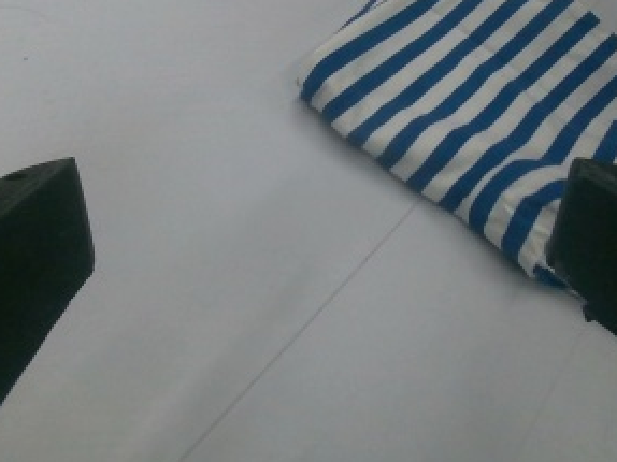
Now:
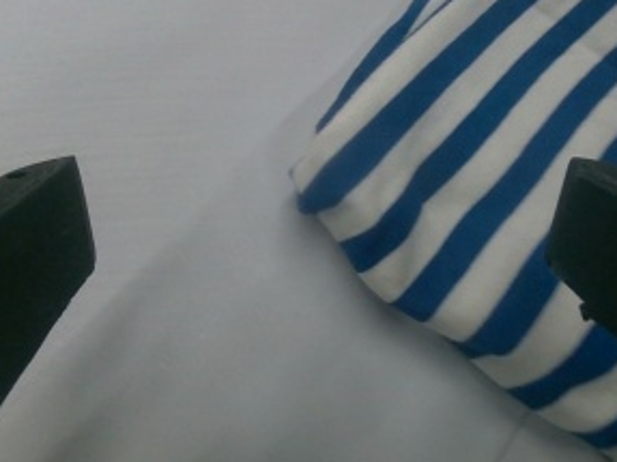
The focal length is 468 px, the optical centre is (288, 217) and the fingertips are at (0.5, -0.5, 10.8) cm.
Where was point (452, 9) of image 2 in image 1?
[383, 7]
